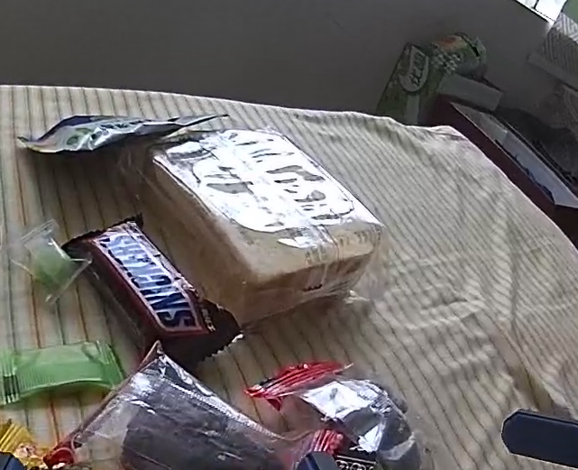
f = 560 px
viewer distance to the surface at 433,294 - 12.3 inches
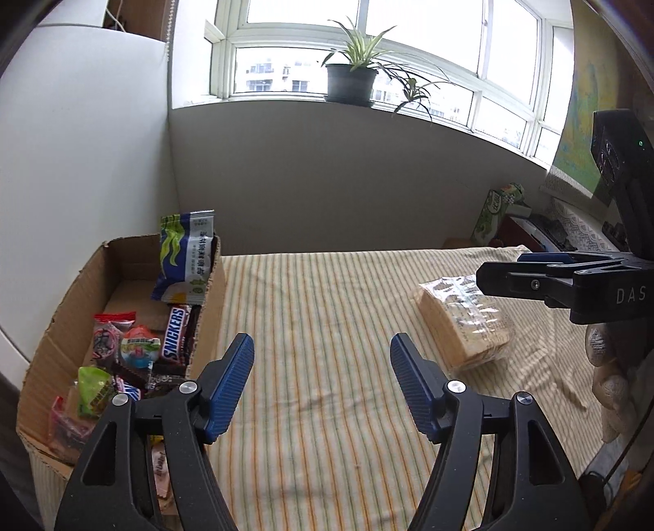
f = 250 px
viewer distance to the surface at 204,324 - 6.7 inches
